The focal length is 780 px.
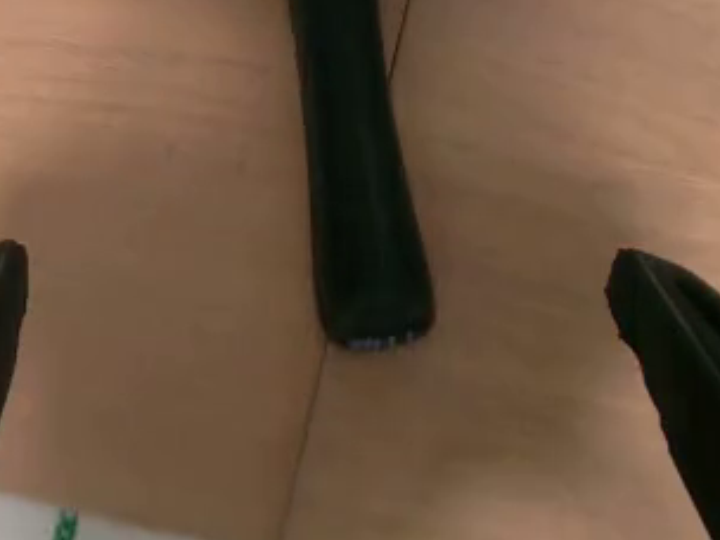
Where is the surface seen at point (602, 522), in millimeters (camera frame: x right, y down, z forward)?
(53, 56, 176)

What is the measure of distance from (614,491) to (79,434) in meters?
0.118

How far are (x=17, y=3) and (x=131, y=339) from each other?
84mm

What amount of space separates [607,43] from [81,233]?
5.15 inches

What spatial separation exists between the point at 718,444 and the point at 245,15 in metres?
0.133

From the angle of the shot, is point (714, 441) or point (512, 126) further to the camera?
point (512, 126)

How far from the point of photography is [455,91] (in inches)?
7.28

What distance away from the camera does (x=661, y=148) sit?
0.190 metres

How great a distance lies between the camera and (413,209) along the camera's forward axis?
171 millimetres

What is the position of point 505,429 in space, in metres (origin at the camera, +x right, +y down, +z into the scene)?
(0.032, 0.035, 0.175)

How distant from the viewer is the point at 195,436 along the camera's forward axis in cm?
16.6

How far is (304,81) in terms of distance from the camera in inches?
6.61

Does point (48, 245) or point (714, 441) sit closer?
point (714, 441)

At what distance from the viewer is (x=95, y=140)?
0.561ft

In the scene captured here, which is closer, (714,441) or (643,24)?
(714,441)

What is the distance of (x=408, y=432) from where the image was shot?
0.564ft

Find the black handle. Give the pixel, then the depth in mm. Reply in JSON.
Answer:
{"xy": [358, 145], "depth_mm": 165}

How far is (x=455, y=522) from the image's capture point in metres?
0.172
